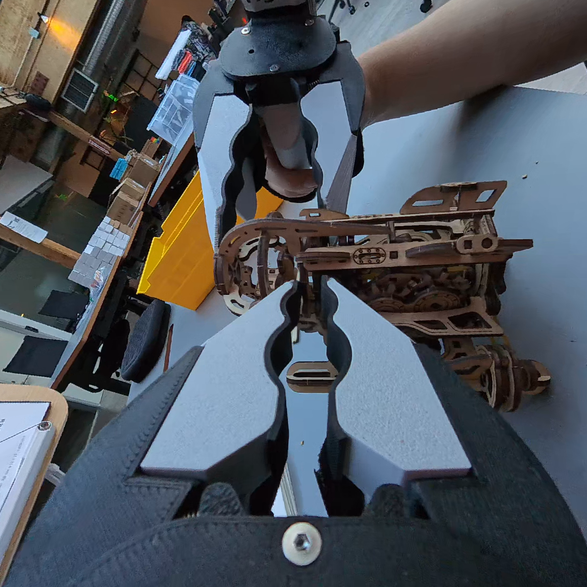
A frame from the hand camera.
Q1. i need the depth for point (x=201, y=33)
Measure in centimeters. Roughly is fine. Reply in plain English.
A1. Depth: 467 centimeters.

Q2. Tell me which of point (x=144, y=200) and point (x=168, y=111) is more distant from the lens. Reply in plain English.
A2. Probably point (x=144, y=200).

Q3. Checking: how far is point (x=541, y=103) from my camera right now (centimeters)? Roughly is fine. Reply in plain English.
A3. 24 centimeters.

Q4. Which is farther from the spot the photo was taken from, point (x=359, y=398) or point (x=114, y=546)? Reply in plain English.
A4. Point (x=359, y=398) is the more distant one.

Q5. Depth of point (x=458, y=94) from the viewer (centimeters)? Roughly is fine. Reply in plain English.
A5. Around 28 centimeters.

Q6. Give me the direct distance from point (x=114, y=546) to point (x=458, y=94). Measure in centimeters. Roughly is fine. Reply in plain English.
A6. Around 35 centimeters, point to point.

